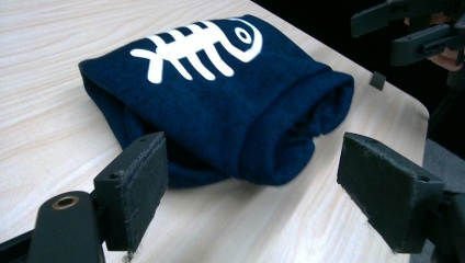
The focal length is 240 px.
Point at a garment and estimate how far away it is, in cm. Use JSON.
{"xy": [214, 82], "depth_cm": 19.9}
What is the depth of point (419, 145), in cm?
28.6
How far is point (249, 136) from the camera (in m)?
0.161
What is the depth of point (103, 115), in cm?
18.4
